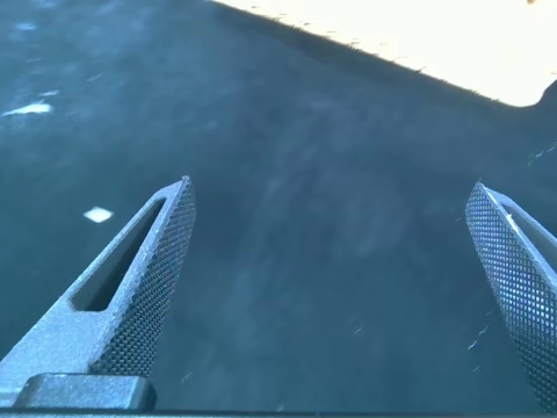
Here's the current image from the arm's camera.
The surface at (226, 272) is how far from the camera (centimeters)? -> 34.3 cm.
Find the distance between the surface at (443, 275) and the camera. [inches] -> 13.3 in.
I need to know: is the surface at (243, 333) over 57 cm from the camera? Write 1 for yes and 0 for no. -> 0
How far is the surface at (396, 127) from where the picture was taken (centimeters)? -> 38.2 cm.
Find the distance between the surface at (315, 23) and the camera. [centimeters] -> 40.3 cm.
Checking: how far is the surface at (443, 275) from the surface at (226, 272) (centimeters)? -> 19.9 cm.
